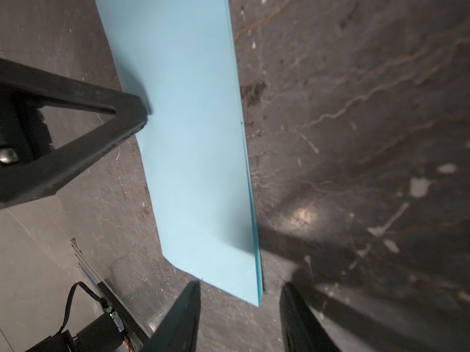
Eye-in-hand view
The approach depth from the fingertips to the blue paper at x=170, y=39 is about 0.05 metres.
